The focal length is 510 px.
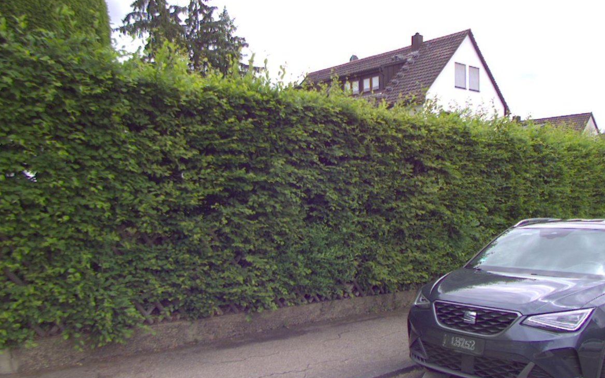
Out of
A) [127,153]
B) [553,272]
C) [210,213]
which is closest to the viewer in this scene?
[553,272]

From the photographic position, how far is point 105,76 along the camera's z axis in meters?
4.38

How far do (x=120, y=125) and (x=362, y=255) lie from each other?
387 centimetres

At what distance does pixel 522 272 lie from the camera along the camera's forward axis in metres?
4.89

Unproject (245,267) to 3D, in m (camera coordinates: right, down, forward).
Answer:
(-0.67, 0.89, 6.01)

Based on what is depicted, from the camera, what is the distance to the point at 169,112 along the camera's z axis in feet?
18.0

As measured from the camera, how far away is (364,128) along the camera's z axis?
23.1ft

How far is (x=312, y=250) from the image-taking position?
6608 millimetres

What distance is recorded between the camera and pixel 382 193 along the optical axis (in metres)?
7.32

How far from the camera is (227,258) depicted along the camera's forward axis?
228 inches

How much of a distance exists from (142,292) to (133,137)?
5.10 ft

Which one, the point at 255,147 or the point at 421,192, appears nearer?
the point at 255,147

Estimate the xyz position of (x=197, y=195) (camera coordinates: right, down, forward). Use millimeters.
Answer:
(-1124, 66, 5467)

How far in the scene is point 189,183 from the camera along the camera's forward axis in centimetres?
575

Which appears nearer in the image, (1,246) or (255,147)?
(1,246)

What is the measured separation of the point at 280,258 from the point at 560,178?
24.6 ft

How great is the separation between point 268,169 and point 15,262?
281 centimetres

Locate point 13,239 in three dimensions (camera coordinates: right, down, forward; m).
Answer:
(-2.43, 0.41, 4.25)

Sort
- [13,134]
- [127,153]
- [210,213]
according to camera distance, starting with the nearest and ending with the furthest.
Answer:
[13,134], [127,153], [210,213]

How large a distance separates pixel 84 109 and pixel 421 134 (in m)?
4.80

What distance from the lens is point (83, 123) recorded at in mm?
4652

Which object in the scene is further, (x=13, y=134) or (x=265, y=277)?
(x=265, y=277)

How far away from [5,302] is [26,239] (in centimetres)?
53
